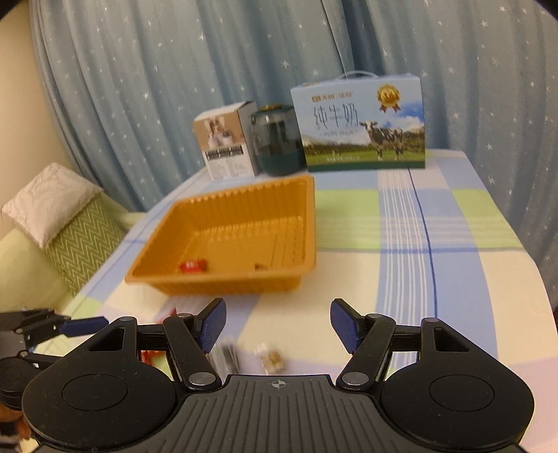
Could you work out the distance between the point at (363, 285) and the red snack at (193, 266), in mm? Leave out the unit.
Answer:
245
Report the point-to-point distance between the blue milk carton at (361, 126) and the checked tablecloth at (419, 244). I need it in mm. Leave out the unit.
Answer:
291
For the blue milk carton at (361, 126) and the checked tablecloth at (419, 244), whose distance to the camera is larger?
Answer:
blue milk carton
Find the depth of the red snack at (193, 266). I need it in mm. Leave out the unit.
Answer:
380
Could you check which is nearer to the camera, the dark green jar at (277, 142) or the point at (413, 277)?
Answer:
point at (413, 277)
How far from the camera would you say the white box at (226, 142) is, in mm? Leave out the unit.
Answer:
612
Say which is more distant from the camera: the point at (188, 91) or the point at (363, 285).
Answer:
point at (188, 91)
